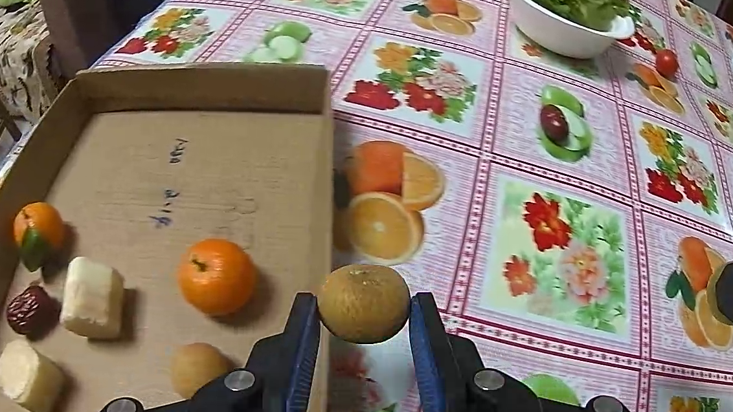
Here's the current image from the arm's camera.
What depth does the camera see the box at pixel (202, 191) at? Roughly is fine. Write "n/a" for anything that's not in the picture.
I'd say 23 cm.
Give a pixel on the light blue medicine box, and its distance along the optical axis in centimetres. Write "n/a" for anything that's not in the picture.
n/a
